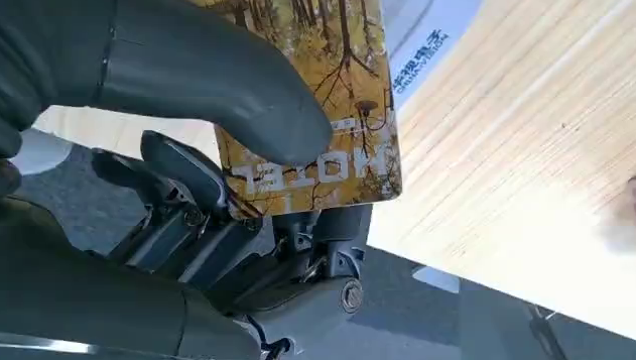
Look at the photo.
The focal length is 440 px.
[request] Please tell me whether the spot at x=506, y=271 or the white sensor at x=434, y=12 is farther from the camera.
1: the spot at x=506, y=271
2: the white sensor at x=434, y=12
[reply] 1
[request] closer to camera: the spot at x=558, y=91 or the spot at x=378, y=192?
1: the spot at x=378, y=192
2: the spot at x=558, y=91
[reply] 1
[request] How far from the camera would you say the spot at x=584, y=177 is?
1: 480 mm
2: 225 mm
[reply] 2
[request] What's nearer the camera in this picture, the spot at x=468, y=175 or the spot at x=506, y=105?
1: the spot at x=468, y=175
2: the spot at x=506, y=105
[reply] 2
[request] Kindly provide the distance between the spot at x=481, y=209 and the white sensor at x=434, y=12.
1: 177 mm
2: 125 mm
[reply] 2
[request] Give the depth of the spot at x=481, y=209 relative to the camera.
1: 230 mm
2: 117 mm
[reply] 1
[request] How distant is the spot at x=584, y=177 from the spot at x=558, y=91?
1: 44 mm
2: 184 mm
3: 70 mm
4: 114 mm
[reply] 3
